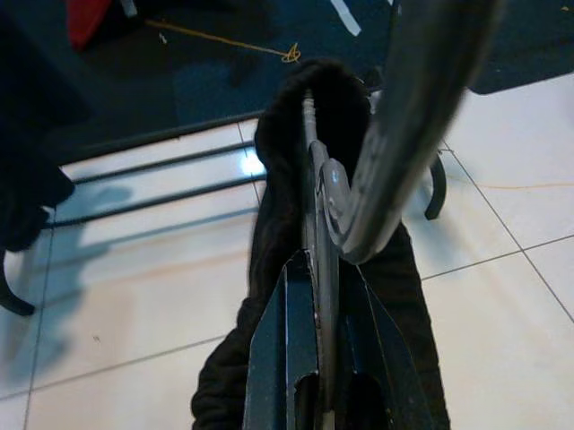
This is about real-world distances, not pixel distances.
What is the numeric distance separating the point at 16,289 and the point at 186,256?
41.8 cm

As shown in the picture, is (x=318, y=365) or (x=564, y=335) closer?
(x=318, y=365)

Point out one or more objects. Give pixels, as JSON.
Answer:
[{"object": "hanger", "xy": [316, 169]}]

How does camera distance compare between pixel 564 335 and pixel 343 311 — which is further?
pixel 564 335

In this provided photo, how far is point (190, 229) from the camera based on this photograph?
0.926 metres

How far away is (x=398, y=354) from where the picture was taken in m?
0.068

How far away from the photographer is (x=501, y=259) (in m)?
0.819

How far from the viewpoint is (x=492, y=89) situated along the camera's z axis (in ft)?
3.672

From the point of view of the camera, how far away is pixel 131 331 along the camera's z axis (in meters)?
0.813

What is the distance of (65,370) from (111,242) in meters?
0.303

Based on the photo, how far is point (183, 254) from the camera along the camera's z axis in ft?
2.925

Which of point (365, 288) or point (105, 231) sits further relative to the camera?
point (105, 231)

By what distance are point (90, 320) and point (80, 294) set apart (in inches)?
2.93

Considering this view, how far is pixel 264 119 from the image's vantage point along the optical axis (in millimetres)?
136

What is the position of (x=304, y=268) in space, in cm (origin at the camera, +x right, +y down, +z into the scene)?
(0.4, 1.3, 8.3)

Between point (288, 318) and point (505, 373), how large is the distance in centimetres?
80.5

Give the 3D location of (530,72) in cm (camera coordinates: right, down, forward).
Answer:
(77.6, -44.1, 115.0)

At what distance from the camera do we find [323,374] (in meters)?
0.072
